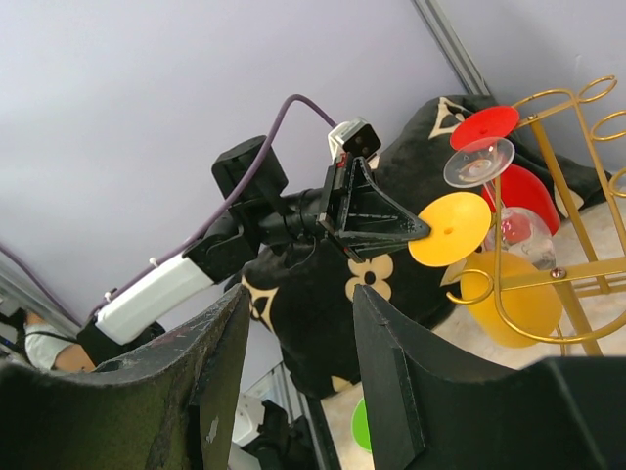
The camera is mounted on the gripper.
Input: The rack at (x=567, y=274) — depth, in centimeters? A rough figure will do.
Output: 24
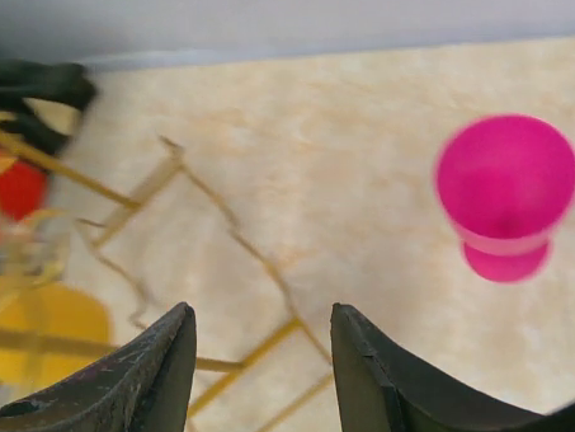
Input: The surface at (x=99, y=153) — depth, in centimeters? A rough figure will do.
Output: 69
